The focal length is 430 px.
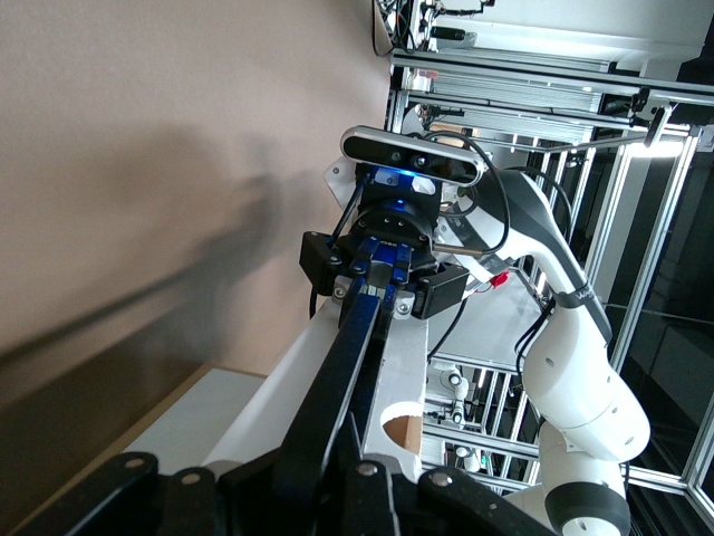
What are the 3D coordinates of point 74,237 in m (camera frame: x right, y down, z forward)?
(-0.153, -0.019, 0.229)

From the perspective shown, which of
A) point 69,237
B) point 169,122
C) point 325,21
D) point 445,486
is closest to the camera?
point 445,486

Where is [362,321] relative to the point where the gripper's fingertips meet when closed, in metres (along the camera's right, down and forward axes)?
(0.011, -0.041, 0.025)

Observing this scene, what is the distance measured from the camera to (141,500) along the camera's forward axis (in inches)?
4.01

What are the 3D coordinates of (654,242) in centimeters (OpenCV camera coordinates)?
(122.6, -12.6, 178.8)

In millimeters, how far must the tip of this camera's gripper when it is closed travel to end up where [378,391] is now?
37

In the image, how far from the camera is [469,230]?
45.0 cm

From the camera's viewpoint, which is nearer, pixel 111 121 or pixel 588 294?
pixel 111 121

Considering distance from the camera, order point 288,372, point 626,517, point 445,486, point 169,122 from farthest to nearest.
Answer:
point 626,517
point 169,122
point 288,372
point 445,486

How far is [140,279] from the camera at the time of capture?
0.957ft

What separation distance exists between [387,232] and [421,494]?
0.215 meters

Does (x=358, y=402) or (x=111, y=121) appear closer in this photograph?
(x=358, y=402)

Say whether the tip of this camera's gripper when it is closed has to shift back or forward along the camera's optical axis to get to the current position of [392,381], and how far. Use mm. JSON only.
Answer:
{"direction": "forward", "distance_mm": 42}

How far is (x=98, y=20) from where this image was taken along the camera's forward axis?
22.0 cm

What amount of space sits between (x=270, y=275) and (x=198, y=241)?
196 millimetres

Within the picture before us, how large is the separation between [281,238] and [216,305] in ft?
0.584

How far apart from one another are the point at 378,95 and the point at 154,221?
101.2 centimetres

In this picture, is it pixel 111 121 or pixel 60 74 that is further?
pixel 111 121

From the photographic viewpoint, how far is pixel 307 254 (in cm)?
30.6

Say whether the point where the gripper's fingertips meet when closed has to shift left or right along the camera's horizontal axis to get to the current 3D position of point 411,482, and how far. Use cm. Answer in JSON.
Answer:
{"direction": "right", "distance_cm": 2.4}

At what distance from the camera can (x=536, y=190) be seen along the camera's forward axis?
1.532 feet

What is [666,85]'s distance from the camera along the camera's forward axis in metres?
1.154

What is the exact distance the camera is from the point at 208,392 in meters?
0.361

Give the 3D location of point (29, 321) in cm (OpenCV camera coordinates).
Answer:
(-16.3, 2.4, 21.1)

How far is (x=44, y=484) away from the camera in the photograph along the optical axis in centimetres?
23.9

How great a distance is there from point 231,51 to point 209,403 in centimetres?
28.9
